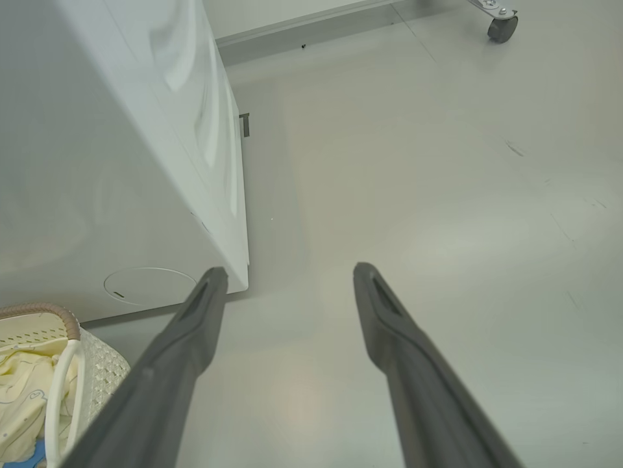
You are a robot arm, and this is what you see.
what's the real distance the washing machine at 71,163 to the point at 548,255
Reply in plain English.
The actual distance between the washing machine at 71,163 and the point at 548,255 is close to 52.3 centimetres.

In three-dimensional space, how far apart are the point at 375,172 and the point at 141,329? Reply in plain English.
The distance separating the point at 375,172 and the point at 141,329 is roughly 42.3 centimetres.

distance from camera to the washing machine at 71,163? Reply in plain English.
Relative to the camera, the washing machine at 71,163 sits at a depth of 20.3 centimetres.

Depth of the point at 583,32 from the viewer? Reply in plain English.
The z-distance from the camera to the point at 583,32 is 68.3 centimetres.

